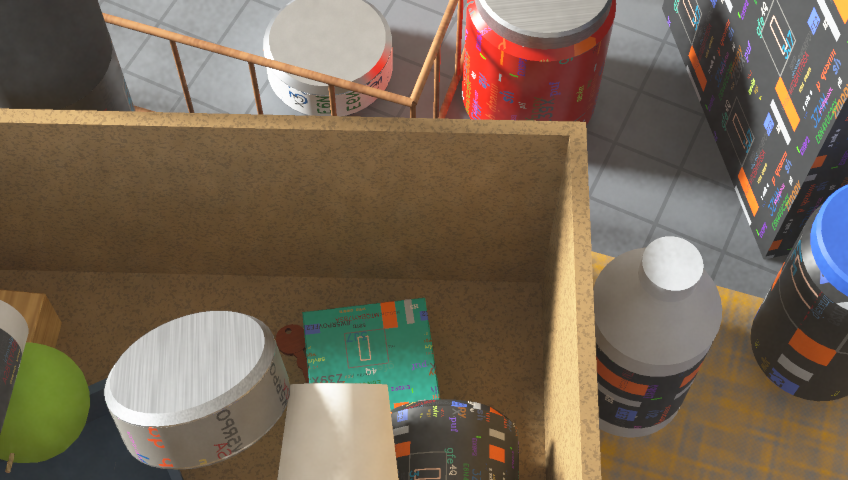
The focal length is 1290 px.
In this image, is the can seen at (x=198, y=390) narrower than 0.1 m? True or false?

True

What is the depth value of the bottle seen at (x=651, y=334)? Answer in a sentence.

The bottle seen at (x=651, y=334) sits 0.652 m from the camera.

